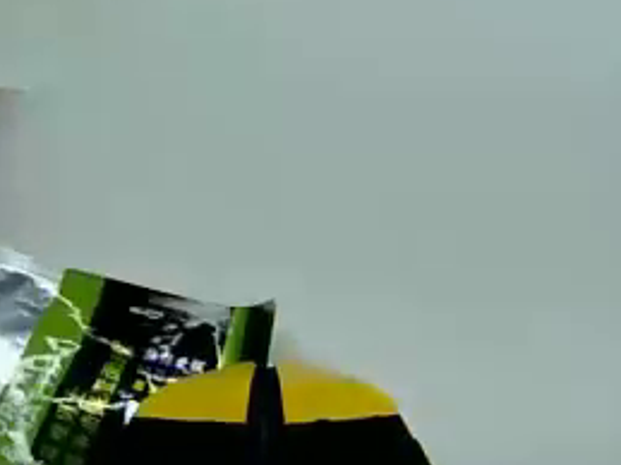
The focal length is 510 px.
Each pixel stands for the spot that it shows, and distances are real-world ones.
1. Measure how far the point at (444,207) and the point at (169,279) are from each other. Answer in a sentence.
From the point at (444,207) to the point at (169,279) it is 9.6 centimeters.
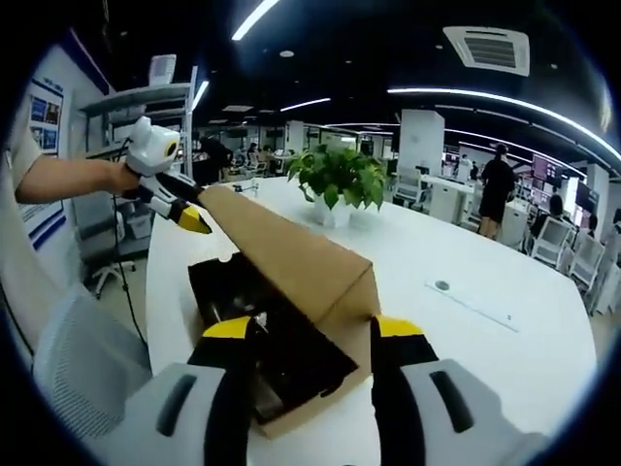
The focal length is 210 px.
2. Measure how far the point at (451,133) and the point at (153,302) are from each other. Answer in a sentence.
From the point at (451,133) to the point at (153,302) it is 713.5 centimeters.
